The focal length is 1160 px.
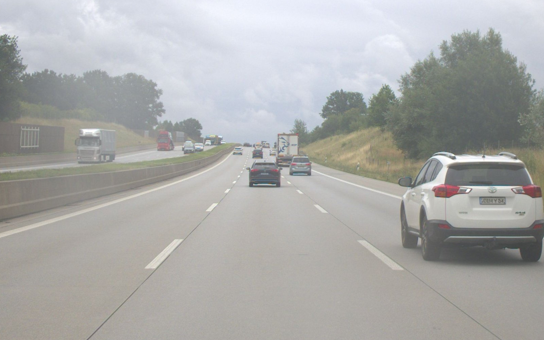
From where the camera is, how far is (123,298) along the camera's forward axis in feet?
42.1

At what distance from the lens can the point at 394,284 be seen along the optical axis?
14476 mm

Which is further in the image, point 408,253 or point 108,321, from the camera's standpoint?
point 408,253

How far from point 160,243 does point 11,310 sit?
9370mm

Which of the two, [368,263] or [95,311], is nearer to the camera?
[95,311]

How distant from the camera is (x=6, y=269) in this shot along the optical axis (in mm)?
15909

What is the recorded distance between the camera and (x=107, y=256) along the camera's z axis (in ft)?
60.0

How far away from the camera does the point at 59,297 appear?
42.3 ft

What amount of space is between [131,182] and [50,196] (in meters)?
20.1

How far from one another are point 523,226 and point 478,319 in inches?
177

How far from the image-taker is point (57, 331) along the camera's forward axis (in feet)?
34.0

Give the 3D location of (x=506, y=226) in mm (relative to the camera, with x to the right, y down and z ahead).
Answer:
(3161, 752, 15628)

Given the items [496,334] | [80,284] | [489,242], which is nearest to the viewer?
[496,334]

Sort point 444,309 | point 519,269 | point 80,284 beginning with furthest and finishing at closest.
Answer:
point 519,269
point 80,284
point 444,309

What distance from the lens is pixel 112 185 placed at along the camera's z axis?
4823 cm

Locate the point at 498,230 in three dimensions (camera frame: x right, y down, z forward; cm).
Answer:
(305, 82, 1562)

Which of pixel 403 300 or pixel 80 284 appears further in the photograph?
pixel 80 284

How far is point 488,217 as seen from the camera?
15.6 m

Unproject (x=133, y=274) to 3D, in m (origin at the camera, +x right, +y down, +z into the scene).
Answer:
(-1.84, 1.39, 15.47)

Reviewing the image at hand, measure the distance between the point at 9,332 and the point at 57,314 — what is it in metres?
1.18

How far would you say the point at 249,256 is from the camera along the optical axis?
1846 cm

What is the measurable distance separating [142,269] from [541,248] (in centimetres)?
546

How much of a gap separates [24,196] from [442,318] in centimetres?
2134
